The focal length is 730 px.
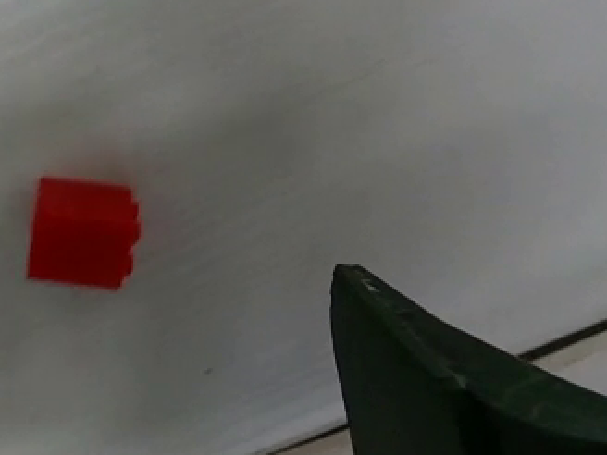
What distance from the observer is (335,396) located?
7.78 inches

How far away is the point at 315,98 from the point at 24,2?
0.199 feet

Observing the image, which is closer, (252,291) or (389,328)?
(389,328)

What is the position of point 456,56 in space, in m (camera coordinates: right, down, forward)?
(0.031, -0.035, 0.154)

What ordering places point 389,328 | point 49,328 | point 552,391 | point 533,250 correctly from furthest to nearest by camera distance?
point 533,250 > point 49,328 > point 389,328 > point 552,391

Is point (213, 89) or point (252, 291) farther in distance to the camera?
point (252, 291)

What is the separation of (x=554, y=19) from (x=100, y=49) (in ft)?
0.30

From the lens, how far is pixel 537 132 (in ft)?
0.55

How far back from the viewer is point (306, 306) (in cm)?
17.9

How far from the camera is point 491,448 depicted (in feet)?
0.25

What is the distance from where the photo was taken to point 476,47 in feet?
0.51

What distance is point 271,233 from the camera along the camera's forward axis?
16.6 centimetres

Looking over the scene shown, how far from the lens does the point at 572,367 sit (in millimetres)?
205

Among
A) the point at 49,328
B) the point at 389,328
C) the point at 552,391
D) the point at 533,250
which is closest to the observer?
the point at 552,391

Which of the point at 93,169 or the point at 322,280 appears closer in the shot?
the point at 93,169

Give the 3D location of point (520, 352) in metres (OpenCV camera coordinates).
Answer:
(0.056, 0.033, 0.205)

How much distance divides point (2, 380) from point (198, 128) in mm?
81

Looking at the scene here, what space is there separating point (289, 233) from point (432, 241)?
3.5 cm

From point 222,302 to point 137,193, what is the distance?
36 mm

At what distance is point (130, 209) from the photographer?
0.14 metres

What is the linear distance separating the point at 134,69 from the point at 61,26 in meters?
0.02

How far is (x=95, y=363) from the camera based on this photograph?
174 millimetres

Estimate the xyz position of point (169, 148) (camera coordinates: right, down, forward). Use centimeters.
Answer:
(-2.8, -1.6, 14.9)
